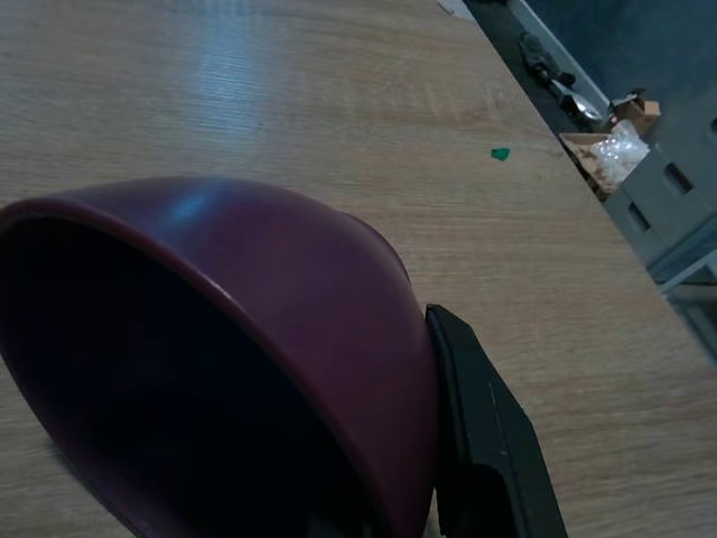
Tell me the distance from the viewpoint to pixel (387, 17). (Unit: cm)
It's 32.2 centimetres away.
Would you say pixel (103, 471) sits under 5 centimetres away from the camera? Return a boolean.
false
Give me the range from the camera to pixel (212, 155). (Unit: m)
Maybe 0.186 metres.
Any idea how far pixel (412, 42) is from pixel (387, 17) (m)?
Around 0.033 metres, point to point.
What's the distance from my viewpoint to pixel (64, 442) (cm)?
Depth: 9.3 centimetres.
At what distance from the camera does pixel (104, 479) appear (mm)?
Maybe 92 millimetres.
